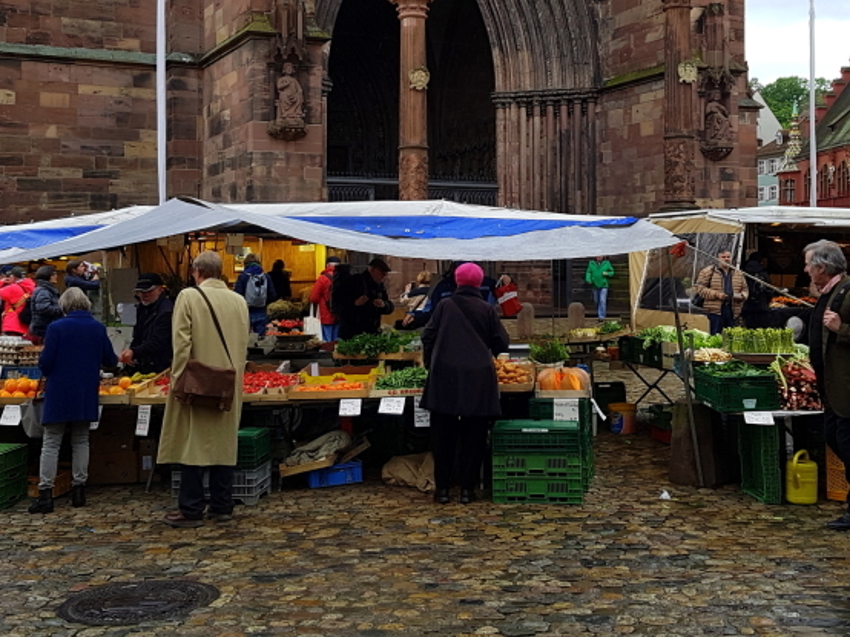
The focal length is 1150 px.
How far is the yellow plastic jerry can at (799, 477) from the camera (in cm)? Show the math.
Edges: (801, 449), (801, 505)
True span: about 37.2 cm
Span in the image = 505 - 449 = 56 px
Depth = focal length * true span / span in the image = 1150 * 37.2 / 56 = 763.9 cm
